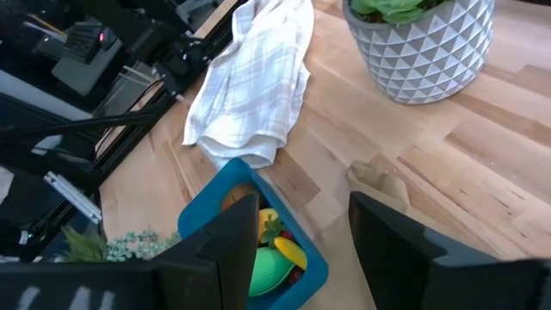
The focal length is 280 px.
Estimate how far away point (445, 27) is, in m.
0.24
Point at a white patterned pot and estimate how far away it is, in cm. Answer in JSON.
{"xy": [424, 55], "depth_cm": 26.1}
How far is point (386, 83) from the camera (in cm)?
32.3
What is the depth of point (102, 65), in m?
0.91
